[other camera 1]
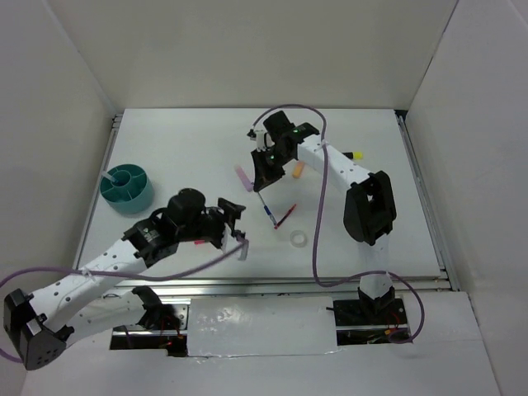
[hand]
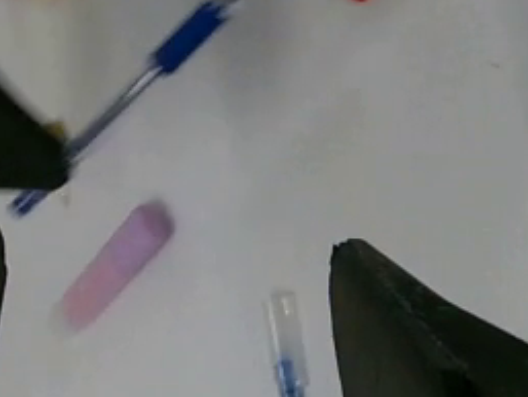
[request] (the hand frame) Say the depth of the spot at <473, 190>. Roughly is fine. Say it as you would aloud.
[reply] Thirty-three centimetres.
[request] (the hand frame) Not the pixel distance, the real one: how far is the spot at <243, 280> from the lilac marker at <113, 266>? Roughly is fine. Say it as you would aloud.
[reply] Nine centimetres.
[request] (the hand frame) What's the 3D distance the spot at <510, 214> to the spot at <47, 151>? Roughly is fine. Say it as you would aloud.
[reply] Eighteen centimetres.
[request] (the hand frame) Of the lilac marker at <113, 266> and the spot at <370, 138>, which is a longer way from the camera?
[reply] The lilac marker at <113, 266>.
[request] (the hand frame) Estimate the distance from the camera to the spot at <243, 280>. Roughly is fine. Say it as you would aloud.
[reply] Forty centimetres.
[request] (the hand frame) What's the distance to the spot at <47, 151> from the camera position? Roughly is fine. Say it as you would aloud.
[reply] Twenty-eight centimetres.
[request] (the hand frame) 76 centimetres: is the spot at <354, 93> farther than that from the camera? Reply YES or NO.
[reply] NO.
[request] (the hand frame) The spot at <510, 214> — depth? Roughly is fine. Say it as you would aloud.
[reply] Thirty-two centimetres.
